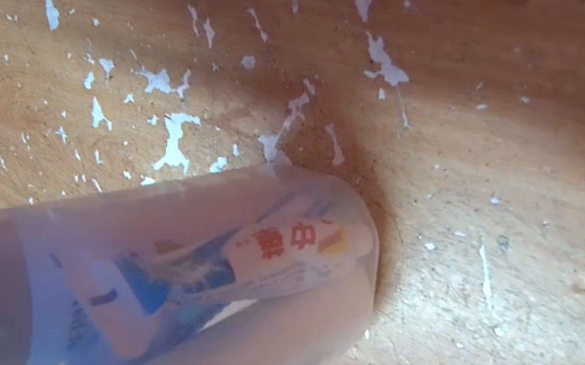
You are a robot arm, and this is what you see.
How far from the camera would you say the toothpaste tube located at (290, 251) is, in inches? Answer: 6.1
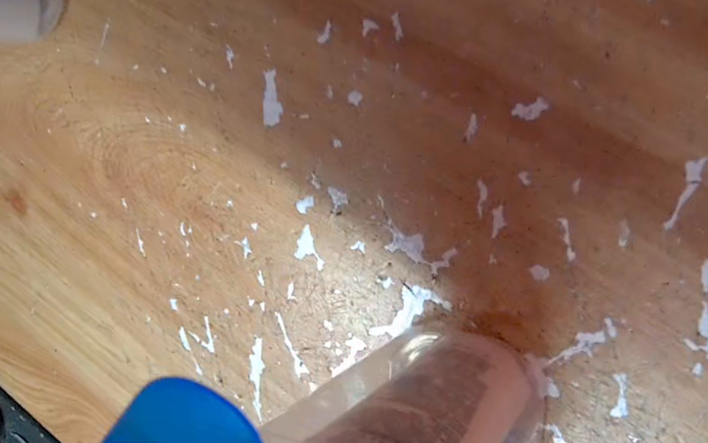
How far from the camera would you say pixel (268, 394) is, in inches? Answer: 10.7
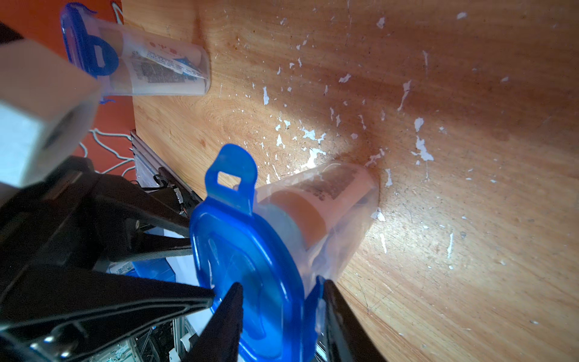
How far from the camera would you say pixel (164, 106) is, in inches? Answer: 17.2
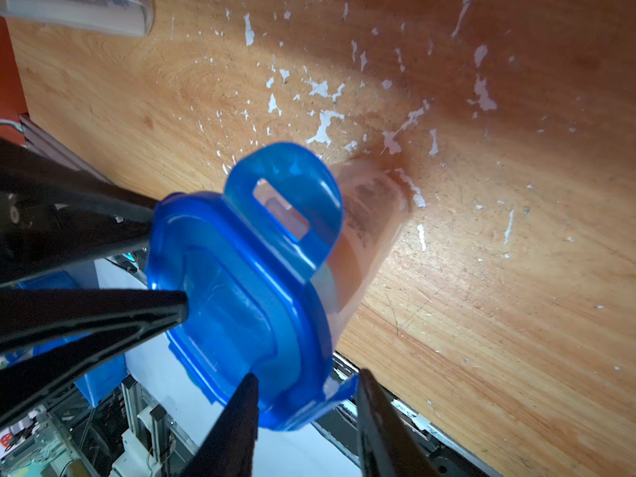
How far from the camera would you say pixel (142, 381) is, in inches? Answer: 25.1
